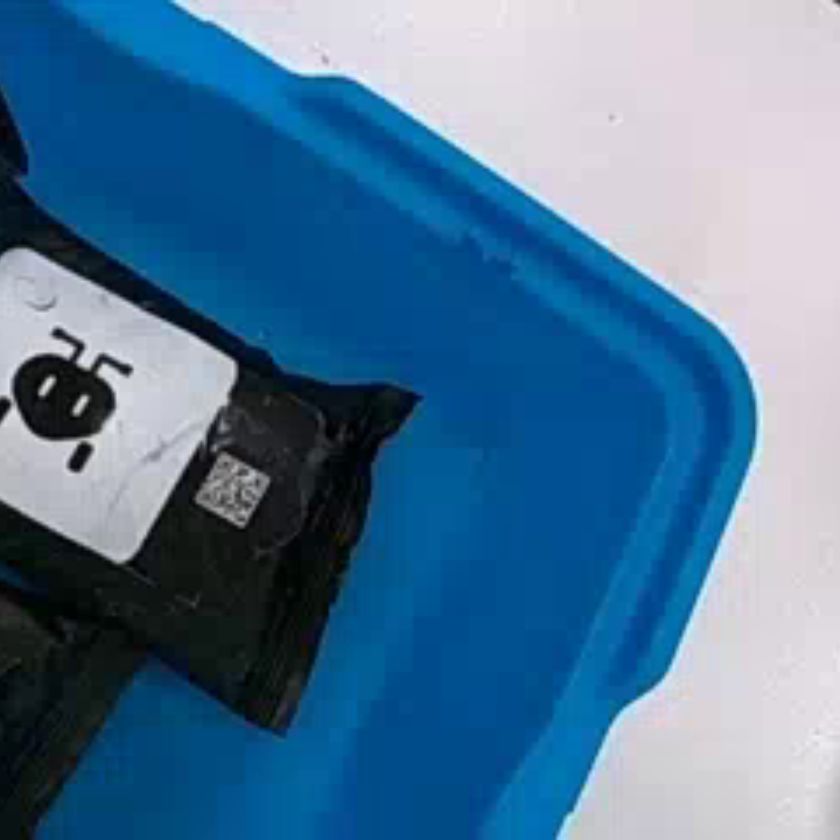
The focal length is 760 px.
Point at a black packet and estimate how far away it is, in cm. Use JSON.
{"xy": [43, 411], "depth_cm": 18.0}
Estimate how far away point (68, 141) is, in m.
0.20
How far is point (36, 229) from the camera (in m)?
0.19
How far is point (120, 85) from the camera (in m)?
0.17
